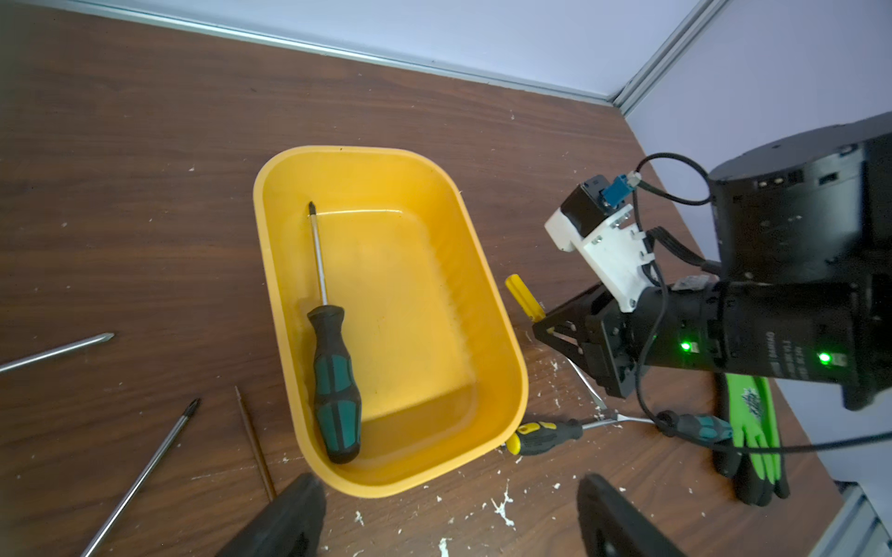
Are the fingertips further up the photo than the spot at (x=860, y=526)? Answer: Yes.
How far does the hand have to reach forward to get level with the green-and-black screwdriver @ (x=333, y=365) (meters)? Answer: About 0.119 meters along the axis.
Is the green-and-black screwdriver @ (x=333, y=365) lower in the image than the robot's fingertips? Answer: No.
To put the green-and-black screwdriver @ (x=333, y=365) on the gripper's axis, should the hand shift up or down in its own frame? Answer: Go down.
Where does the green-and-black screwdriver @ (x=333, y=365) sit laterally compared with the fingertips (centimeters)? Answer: For the green-and-black screwdriver @ (x=333, y=365): 8.1 centimeters left.
